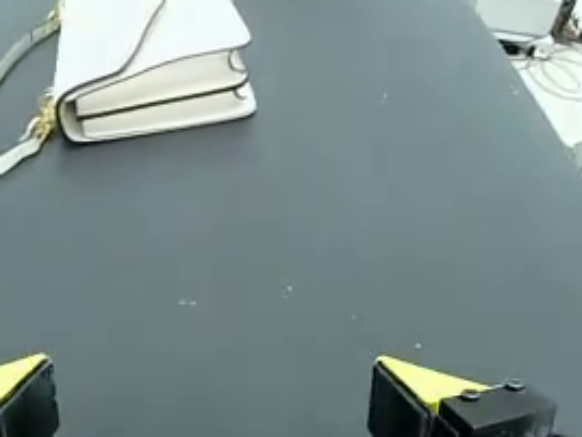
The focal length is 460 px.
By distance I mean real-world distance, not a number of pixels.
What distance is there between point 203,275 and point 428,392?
0.572 feet

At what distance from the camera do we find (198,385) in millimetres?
209

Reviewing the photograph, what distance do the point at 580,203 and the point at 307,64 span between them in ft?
0.798

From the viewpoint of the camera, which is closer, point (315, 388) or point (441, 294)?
point (315, 388)

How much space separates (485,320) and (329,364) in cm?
9.5

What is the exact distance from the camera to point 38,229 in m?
0.252

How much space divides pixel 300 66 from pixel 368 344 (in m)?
0.228

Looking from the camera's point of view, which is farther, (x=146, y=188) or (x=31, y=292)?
(x=146, y=188)

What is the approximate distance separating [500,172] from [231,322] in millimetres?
215

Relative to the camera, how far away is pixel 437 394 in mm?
87

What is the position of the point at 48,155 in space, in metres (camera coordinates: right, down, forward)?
(-0.167, -0.044, 0.286)

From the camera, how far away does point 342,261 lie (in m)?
0.257

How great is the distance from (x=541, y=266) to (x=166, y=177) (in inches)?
9.79

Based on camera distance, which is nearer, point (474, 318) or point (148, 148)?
point (474, 318)

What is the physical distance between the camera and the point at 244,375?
0.706 ft

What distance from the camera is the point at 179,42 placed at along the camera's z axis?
28.0 centimetres

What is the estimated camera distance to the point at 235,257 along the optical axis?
9.95 inches

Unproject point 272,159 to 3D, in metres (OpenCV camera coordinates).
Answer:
(-0.012, -0.038, 0.296)

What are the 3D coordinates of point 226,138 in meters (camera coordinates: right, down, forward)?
(-0.043, -0.054, 0.305)

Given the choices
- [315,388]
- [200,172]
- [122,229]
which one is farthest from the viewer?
[200,172]

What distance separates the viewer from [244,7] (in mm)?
411

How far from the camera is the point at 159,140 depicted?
30.0cm

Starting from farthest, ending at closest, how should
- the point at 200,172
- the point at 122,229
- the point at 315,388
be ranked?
the point at 200,172
the point at 122,229
the point at 315,388
